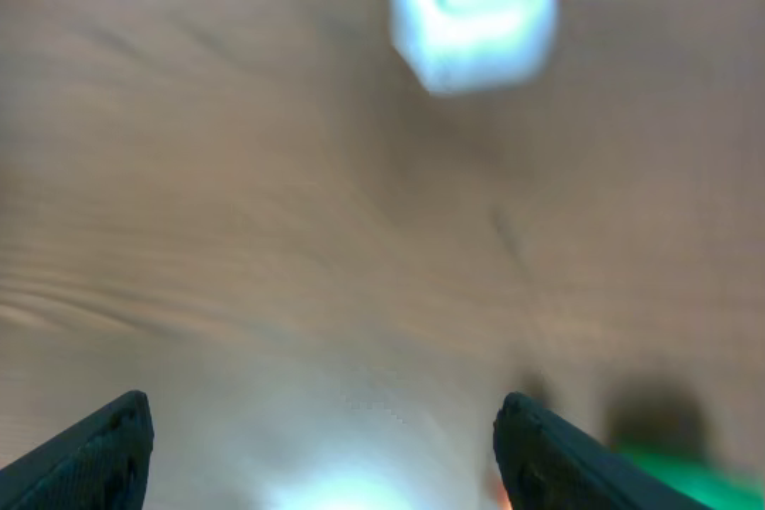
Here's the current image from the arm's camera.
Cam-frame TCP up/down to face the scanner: up
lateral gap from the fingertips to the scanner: right 4 inches
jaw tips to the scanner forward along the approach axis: 12 inches
